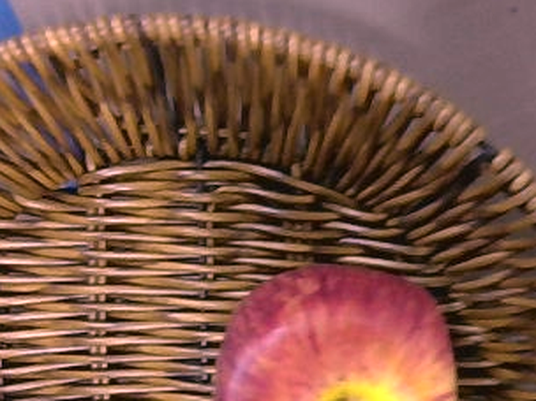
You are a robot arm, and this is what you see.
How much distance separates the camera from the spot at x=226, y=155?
About 257 millimeters
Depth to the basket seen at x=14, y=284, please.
About 267 millimeters
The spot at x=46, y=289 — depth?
About 265 millimeters
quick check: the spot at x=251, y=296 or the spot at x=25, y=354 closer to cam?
The spot at x=251, y=296
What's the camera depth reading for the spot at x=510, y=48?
About 246 millimeters
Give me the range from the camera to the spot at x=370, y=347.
About 199 millimeters
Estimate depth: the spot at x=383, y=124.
About 226 millimeters
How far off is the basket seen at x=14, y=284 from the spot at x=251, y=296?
About 90 millimeters
